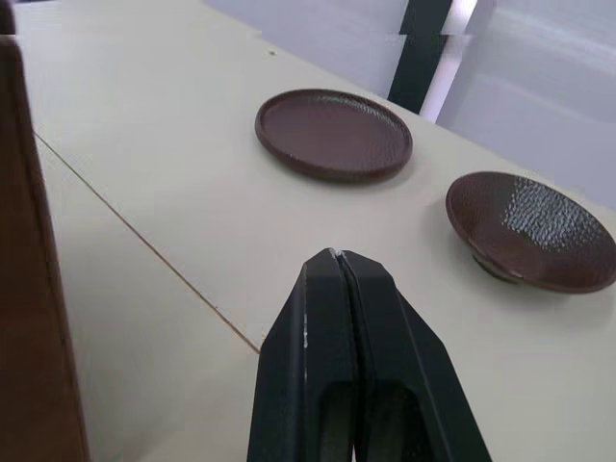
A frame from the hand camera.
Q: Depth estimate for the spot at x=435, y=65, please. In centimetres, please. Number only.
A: 68.9
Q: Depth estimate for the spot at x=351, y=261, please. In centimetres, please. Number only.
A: 8.3
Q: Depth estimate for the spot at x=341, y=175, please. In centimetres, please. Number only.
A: 37.0
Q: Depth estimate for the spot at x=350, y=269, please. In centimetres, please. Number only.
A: 7.7
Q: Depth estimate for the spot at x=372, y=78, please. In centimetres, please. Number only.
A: 80.3
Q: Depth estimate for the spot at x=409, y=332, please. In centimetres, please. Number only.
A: 6.5
